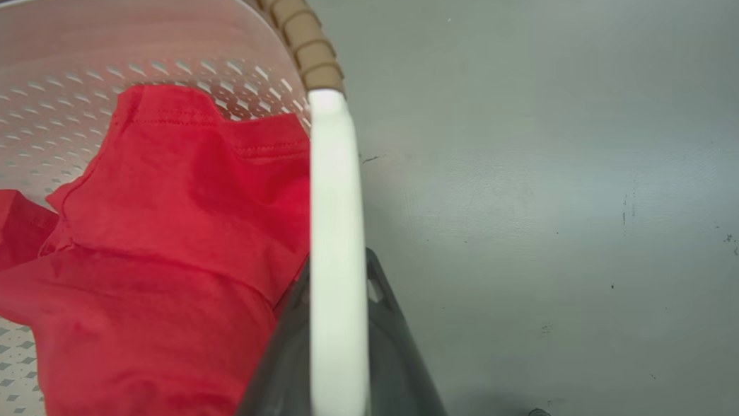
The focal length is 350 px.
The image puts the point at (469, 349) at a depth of 0.350m.
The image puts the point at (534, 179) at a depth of 0.346m.
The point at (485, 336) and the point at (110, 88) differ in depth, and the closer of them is the point at (110, 88).
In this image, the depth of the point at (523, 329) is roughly 0.344m.
